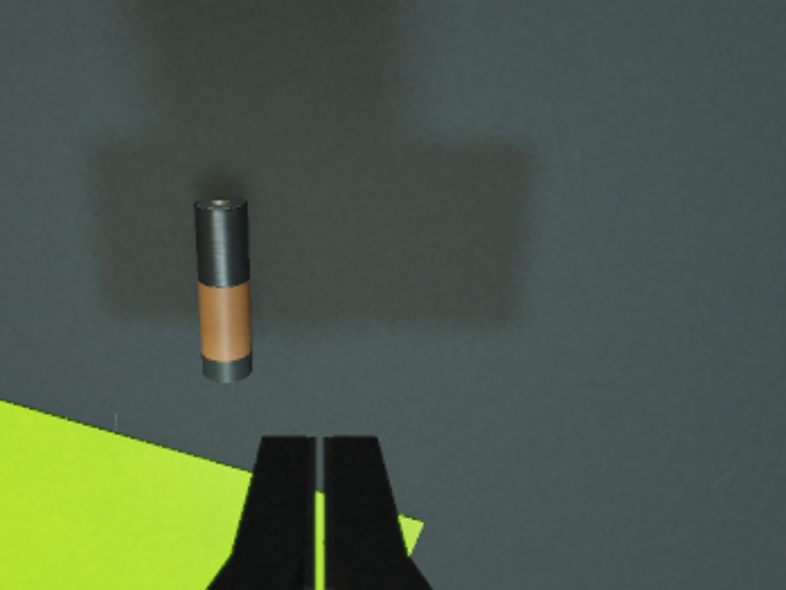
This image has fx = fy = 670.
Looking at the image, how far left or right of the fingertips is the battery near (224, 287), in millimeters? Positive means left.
33
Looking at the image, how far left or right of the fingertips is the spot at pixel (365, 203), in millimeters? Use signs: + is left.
-16
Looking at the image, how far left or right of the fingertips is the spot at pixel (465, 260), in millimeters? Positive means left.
-52
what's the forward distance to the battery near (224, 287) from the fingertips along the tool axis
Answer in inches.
4.6
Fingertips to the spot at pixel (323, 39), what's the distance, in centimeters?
14.9
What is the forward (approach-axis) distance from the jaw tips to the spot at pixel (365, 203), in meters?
0.131
